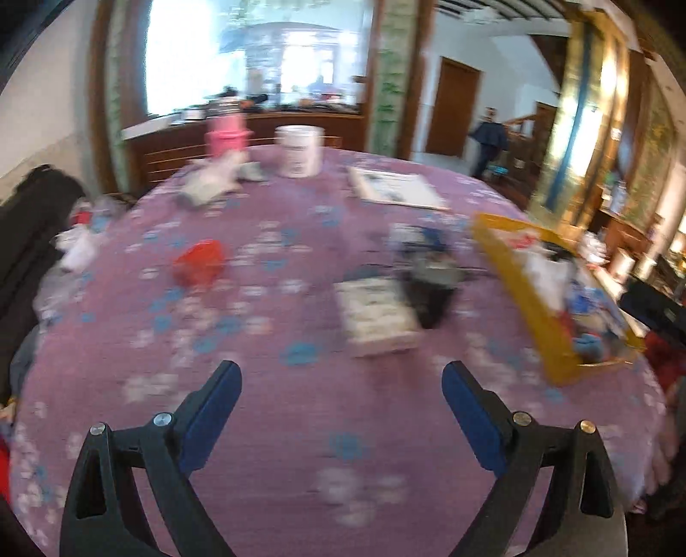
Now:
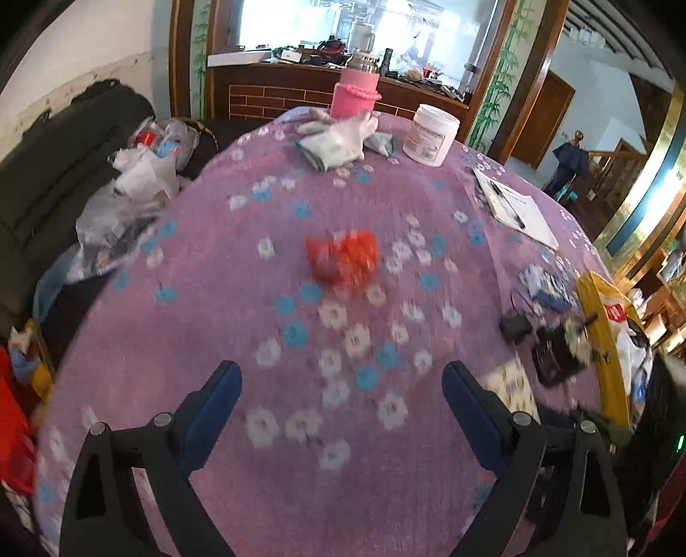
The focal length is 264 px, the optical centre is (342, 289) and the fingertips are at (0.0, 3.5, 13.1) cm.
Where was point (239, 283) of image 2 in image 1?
[127, 299]
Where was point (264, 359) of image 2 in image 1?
[138, 343]
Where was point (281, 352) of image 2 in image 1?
[149, 337]
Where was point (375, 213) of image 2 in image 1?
[236, 227]
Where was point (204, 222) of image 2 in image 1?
[109, 267]
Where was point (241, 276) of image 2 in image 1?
[128, 295]
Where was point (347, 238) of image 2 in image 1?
[190, 251]
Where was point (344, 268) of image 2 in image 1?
[194, 272]
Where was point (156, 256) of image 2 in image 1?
[76, 297]
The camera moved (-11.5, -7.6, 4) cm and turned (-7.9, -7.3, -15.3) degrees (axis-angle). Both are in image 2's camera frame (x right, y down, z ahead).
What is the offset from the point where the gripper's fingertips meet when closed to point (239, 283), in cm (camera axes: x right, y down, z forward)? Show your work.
Same point in image 1: (127, 299)
Lens distortion: too large to triangulate
Depth by eye ≈ 21.1 cm
Right of the camera ≈ -8.6 cm
Down from the camera ≈ -0.5 cm
Offset = (right, down, depth) - fingertips = (-8.6, -0.5, 21.1) - (0.0, 3.5, 13.1) = (-8.6, -4.0, 8.0) cm
If I closed now, would that point be between the fingertips? no
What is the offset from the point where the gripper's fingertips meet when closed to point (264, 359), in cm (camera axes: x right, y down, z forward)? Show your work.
Same point in image 1: (138, 343)
Lens distortion: significant, but it mostly cancels in the depth
Without the rotation = (138, 343) rotated by (7.9, 7.3, 15.3) degrees = (186, 257)
Parallax in y = 257 - 359 = -102 px
Pixels from centre = 257 - 289 = -32 px
Depth = (focal length × move down - pixels from centre × move ahead) / parallax = (264 × (-7.6) - (-32) × 4) / (-102) = (-2006.4 - (-128)) / (-102) = -1878.4 / (-102) = 18.4 cm
Right of the camera ≈ -5.7 cm
Down from the camera ≈ 5.2 cm
Offset = (right, down, depth) - fingertips = (-5.7, 5.2, 18.4) - (0.0, 3.5, 13.1) = (-5.7, 1.7, 5.3) cm
If I closed now, would that point be between the fingertips? no
